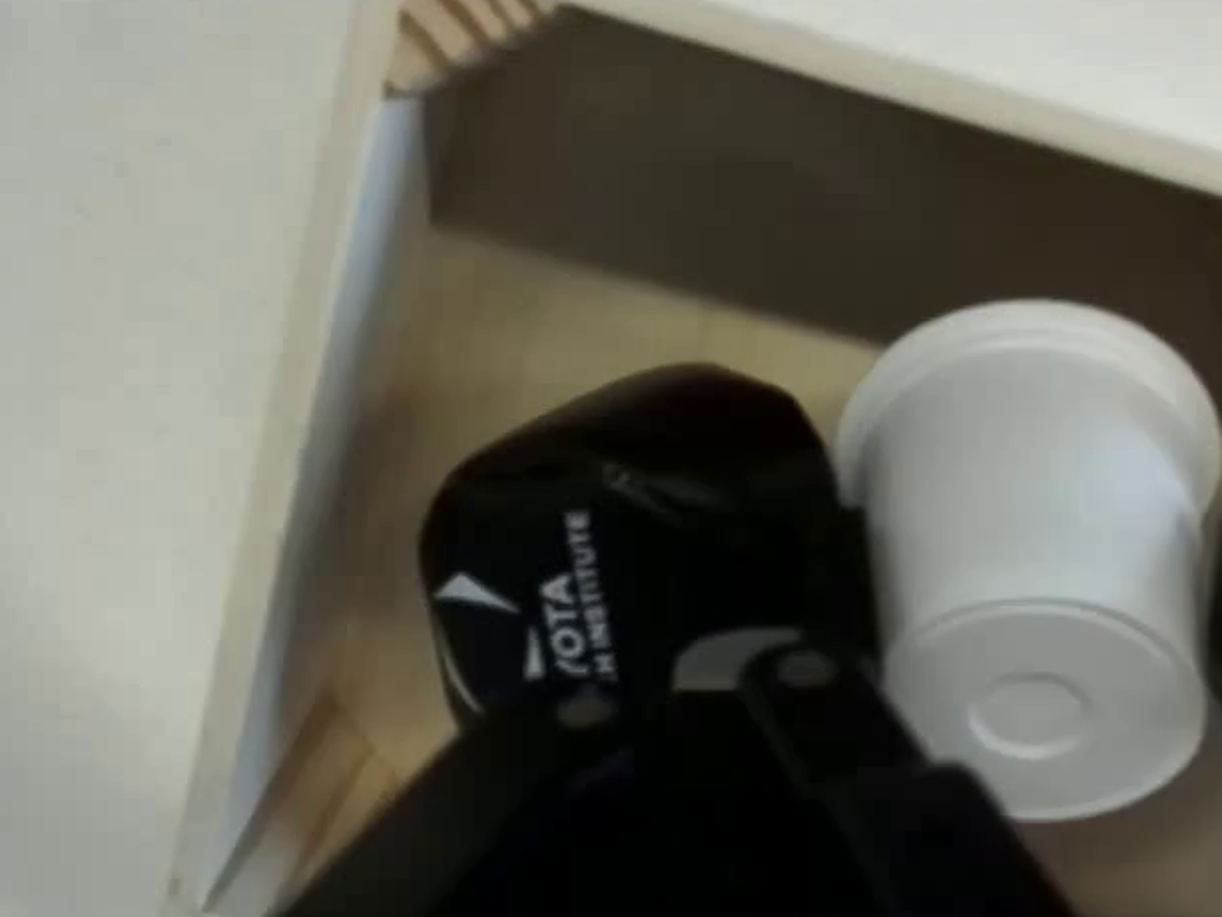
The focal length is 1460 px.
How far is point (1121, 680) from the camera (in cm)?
15.9
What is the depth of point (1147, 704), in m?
0.161
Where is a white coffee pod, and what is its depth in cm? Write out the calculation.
Location: (1031, 429)
Endpoints: (997, 304), (1108, 810)
Size in the image = sqrt((1108 - 997)^2 + (810 - 304)^2) = 518 px
Real size ≈ 6.1 cm
Depth = focal length * real size / size in the image = 1460 * 6.1 / 518 = 17.2 cm
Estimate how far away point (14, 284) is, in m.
0.215
